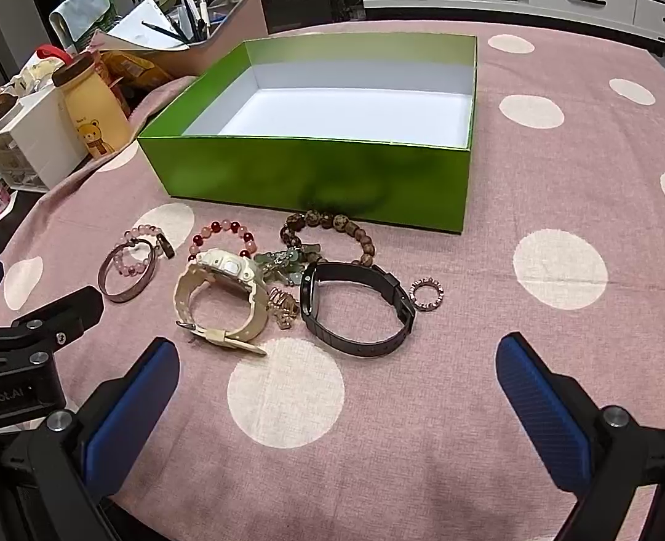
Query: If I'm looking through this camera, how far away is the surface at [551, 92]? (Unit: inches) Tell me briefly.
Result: Relative to the camera, the surface at [551, 92] sits at a depth of 13.8in.
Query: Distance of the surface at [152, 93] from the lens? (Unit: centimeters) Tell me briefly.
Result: Relative to the camera, the surface at [152, 93] sits at a depth of 47.5cm.
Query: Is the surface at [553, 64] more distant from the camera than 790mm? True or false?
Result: false
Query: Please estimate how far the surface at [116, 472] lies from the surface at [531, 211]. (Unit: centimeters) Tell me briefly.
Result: The direct distance between the surface at [116, 472] and the surface at [531, 211] works out to 29.3cm.
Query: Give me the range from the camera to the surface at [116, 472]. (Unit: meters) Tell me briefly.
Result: The surface at [116, 472] sits 0.069m from the camera.
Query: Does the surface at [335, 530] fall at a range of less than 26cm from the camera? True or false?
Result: true
